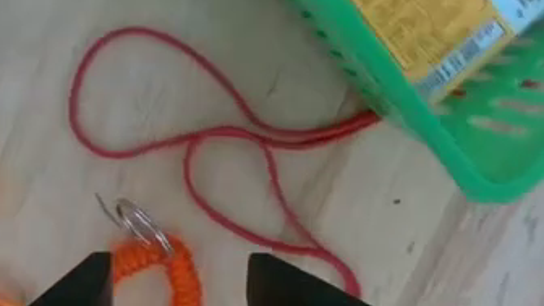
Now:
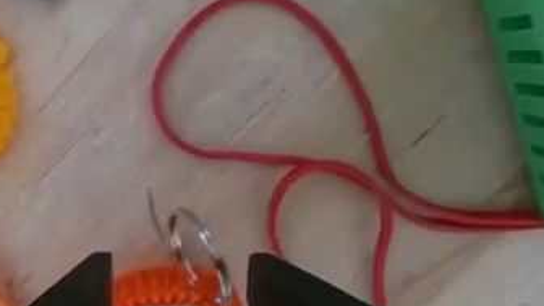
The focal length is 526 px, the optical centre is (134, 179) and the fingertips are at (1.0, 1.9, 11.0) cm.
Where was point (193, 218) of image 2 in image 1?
[130, 203]
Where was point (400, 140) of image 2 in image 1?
[257, 94]
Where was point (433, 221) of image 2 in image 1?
[303, 143]
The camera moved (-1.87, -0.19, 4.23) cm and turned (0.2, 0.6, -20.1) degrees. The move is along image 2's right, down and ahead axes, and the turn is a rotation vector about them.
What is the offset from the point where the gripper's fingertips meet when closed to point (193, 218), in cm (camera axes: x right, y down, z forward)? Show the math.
In image 1: (130, 203)
Lens distortion: small
With the camera's turn undone = (130, 203) rotated by (-0.2, -0.6, 20.1) degrees = (116, 201)
Shift in x = 116 - 193 = -77 px
Pixels from centre = 116 - 134 = -18 px
Depth = (focal length * move right - pixels from centre * move ahead) / shift = (526 * (-1.87) - (-18) * 4.23) / (-77) = (-983.62 - (-76.14)) / (-77) = -907.48 / (-77) = 11.8 cm
Right of the camera = (x - centre x) * depth / focal length = (193 - 134) * 11.8 / 526 = 1.3 cm
Down from the camera = (y - centre y) * depth / focal length = (218 - 179) * 11.8 / 526 = 0.9 cm
Offset = (right, down, depth) - fingertips = (1.3, 0.9, 11.8) - (1.0, 1.9, 11.0) = (0.3, -1.0, 0.8) cm
If I closed now, would that point be between the fingertips? maybe
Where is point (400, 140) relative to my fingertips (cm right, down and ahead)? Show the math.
In image 1: (257, 94)
Lens distortion: small
With the camera's turn undone = (257, 94) rotated by (-0.2, -0.6, 20.1) degrees = (273, 142)
Shift in x = 273 - 400 = -127 px
Pixels from centre = 273 - 134 = 139 px
Depth = (focal length * move right - pixels from centre * move ahead) / shift = (526 * (-1.87) - 139 * 4.23) / (-127) = (-983.62 - 587.97) / (-127) = -1571.59 / (-127) = 12.4 cm
Right of the camera = (x - centre x) * depth / focal length = (400 - 134) * 12.4 / 526 = 6.3 cm
Down from the camera = (y - centre y) * depth / focal length = (140 - 179) * 12.4 / 526 = -0.9 cm
Offset = (right, down, depth) - fingertips = (6.3, -0.9, 12.4) - (1.0, 1.9, 11.0) = (5.3, -2.8, 1.4) cm
If I closed now, would that point be between the fingertips? no
